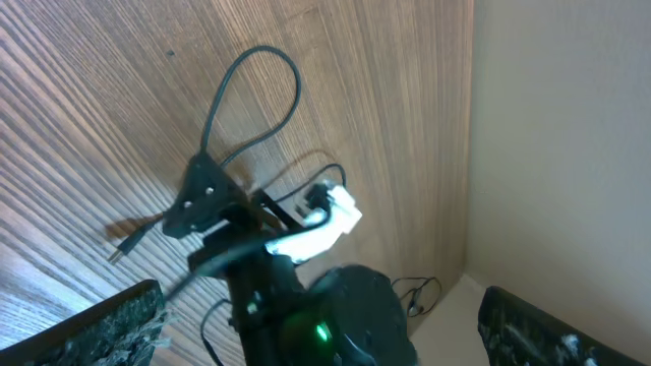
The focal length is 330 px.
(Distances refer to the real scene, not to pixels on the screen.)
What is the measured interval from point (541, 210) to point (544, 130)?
0.641ft

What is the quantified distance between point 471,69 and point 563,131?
179 mm

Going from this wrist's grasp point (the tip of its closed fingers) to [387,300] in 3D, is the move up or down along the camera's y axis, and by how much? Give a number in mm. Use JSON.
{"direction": "down", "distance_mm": 38}

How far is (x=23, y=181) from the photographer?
0.799ft

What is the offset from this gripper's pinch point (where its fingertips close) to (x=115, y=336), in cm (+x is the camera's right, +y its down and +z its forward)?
(-4.7, 0.1, -2.1)

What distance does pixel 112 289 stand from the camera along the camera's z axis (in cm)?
32.2

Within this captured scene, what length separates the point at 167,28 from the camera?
26.1cm

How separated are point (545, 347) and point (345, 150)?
0.396 m

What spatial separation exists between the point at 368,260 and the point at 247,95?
1.339 ft

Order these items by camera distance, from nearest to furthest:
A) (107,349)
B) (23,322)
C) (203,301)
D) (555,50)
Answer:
(107,349) < (23,322) < (203,301) < (555,50)

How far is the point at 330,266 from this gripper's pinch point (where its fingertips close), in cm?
46.6

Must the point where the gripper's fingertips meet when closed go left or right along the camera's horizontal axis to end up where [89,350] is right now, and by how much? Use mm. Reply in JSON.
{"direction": "left", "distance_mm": 47}

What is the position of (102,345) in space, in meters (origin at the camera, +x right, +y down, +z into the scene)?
(-0.048, 0.035, 0.070)

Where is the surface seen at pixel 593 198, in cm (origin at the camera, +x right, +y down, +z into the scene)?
(45.8, 2.5, 55.9)

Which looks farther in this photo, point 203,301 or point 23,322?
point 203,301

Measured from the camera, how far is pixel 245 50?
0.309m

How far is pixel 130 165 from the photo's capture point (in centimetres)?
28.6

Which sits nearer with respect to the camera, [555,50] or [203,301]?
[203,301]

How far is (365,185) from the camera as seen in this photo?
20.38 inches

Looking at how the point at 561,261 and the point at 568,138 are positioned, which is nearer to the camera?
the point at 568,138

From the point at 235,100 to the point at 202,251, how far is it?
0.499ft

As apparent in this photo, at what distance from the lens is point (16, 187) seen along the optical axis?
243 mm

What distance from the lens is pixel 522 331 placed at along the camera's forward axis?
7.6 cm

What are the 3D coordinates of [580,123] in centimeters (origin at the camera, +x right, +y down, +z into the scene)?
(38.8, -9.2, 49.9)

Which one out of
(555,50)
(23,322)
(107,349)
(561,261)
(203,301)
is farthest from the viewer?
(561,261)

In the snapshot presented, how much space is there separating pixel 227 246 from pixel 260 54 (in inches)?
7.42

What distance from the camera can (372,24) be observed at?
15.47 inches
